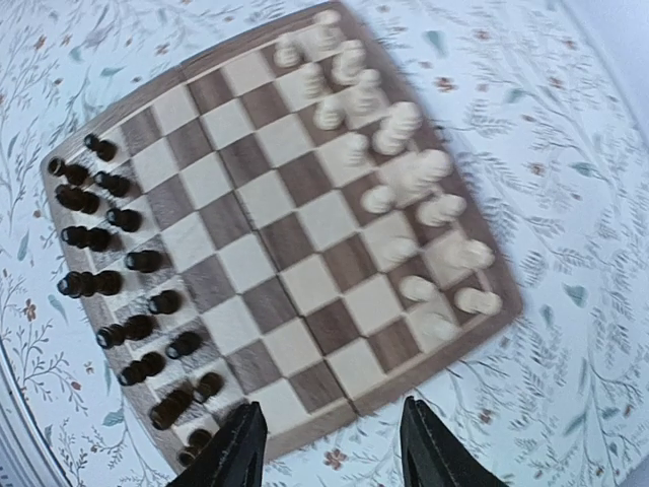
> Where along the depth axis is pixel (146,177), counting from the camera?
About 8 inches
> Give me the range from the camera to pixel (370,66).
About 9 inches
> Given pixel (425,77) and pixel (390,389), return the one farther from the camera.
Pixel (425,77)
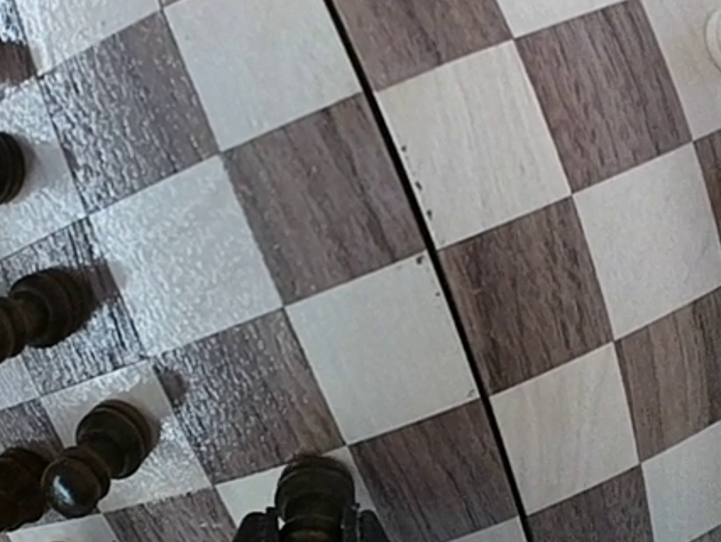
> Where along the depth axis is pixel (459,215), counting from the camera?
About 4 inches
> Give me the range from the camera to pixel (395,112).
About 4 inches
